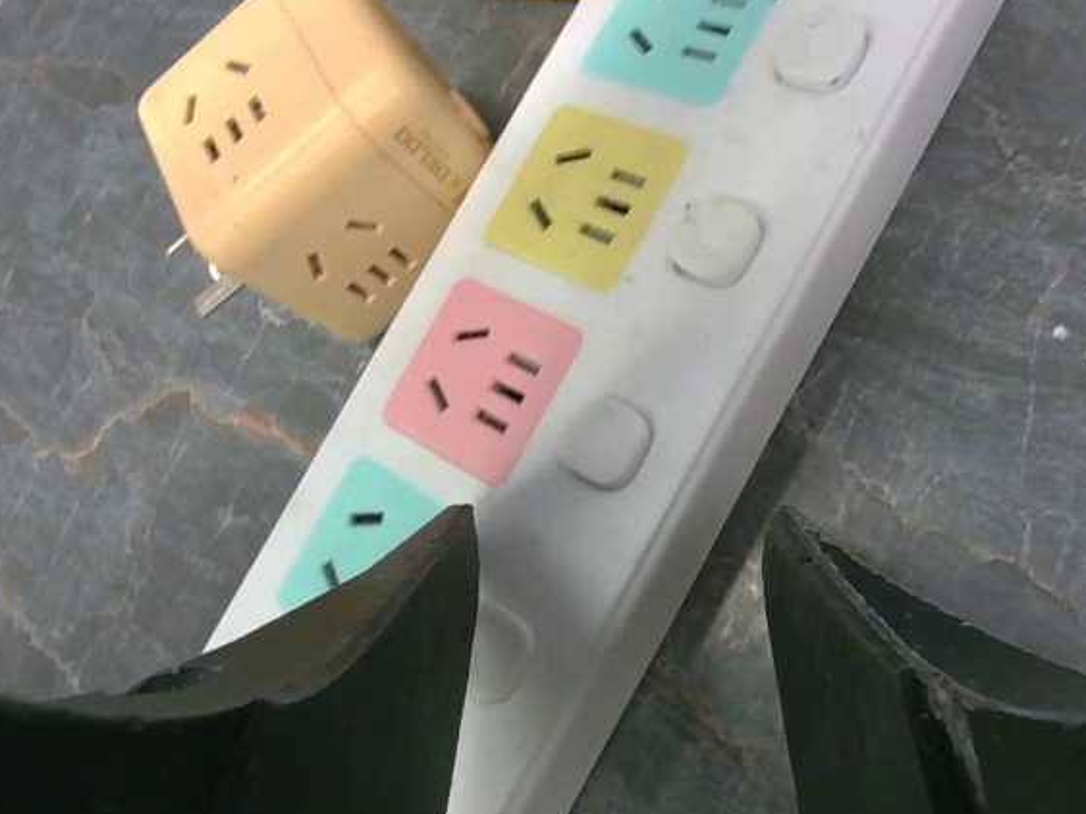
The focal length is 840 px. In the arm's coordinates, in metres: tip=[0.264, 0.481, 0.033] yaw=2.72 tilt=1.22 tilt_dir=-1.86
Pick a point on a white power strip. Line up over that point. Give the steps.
White power strip: pixel (575, 388)
Spot straight below the gripper: (621, 522)
Gap right in the picture: about -0.007 m
Gap up in the picture: about 0.024 m
Picture right, in the arm's axes = (cos(yaw), sin(yaw)) = (cos(2.72), sin(2.72)) = (-0.912, 0.409)
Picture up, in the arm's axes = (-sin(yaw), cos(yaw)) = (-0.409, -0.912)
Move = gap right * picture right + gap up * picture up = -0.007 * (-0.912, 0.409) + 0.024 * (-0.409, -0.912) = (-0.003, -0.025) m
Goal = tip + move = (0.264, 0.481) + (-0.003, -0.025) = (0.261, 0.456) m
Length of the move = sqrt((-0.003)^2 + (-0.025)^2) = 0.025 m
Lined up already (within 0.02 m)? 0.025 >= 0.02, so no
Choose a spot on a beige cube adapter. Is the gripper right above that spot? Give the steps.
Beige cube adapter: pixel (319, 137)
Spot straight below the gripper: (621, 522)
Gap right in the picture: about -0.051 m
Gap up in the picture: about 0.072 m
Picture right, in the arm's axes = (cos(yaw), sin(yaw)) = (cos(2.72), sin(2.72)) = (-0.912, 0.409)
Picture up, in the arm's axes = (-sin(yaw), cos(yaw)) = (-0.409, -0.912)
Move = gap right * picture right + gap up * picture up = -0.051 * (-0.912, 0.409) + 0.072 * (-0.409, -0.912) = (0.017, -0.087) m
Goal = tip + move = (0.264, 0.481) + (0.017, -0.087) = (0.281, 0.394) m
Length of the move = sqrt(0.017^2 + (-0.087)^2) = 0.089 m
Lined up (within 0.02 m)? 0.089 >= 0.02, so no
